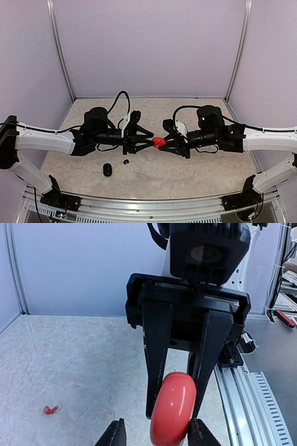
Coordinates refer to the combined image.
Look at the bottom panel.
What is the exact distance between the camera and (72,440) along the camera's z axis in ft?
0.97

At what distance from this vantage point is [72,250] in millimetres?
620

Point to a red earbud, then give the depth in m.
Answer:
[50, 410], 0.339 m

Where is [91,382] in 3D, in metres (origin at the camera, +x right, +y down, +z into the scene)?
(-0.128, 0.107, 0.416)

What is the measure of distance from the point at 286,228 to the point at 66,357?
80.8 cm

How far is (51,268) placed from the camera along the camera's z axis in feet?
2.16

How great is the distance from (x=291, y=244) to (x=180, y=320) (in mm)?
668

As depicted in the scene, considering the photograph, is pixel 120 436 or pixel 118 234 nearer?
pixel 120 436

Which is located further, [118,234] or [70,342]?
[118,234]

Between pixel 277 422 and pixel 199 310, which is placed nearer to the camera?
pixel 199 310

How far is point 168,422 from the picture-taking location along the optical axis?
0.291 feet

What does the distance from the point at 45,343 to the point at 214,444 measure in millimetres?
574

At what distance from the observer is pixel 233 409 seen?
0.35 metres

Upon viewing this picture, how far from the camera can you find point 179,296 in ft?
0.47

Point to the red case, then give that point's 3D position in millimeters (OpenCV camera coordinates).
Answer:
[172,419], at (11, 42, 89)

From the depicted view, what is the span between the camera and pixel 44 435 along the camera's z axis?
0.30 metres

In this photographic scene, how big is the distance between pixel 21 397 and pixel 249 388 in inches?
20.29

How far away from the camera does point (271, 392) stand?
373 millimetres

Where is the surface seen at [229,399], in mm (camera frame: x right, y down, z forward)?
(171, 138, 373)
